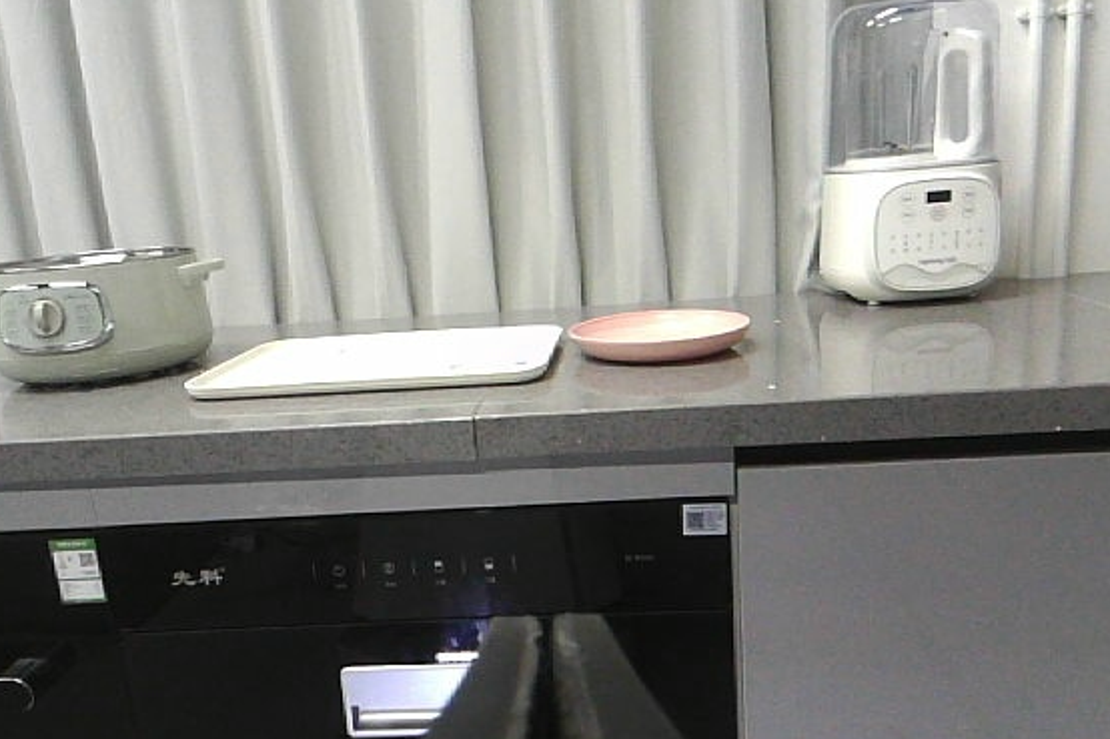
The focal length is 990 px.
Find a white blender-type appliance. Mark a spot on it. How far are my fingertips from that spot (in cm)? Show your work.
Where the fingertips would meet: pixel (547, 689), depth ≈ 12.0 cm
White blender-type appliance: pixel (912, 167), depth ≈ 121.6 cm
Forward = object depth − fingertip depth = 121.6 − 12.0 = 109.6 cm
Right of the fingertips ≈ 44.7 cm
Down from the fingertips ≈ -36.7 cm
Total distance = √(forward² + right² + down²) = √(109.6² + 44.7² + (-36.7)²) = 123.9 cm
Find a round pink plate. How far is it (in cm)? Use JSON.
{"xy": [604, 343], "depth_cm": 102.6}
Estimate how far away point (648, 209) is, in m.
1.426
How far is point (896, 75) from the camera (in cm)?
127.0
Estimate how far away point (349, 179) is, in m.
1.465
